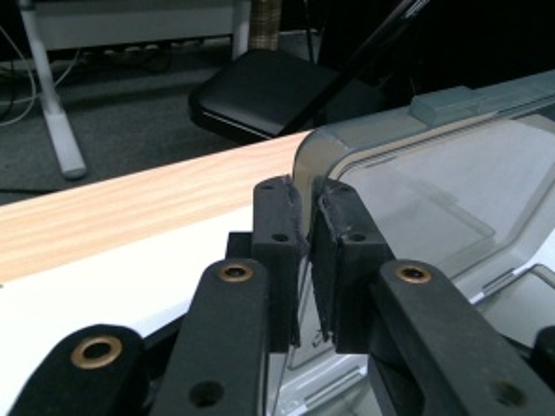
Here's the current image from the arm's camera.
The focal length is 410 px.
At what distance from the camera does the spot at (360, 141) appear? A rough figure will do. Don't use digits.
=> Ten centimetres.
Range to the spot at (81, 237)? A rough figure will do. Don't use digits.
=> Thirty centimetres.
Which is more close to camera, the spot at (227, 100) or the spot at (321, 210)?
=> The spot at (321, 210).
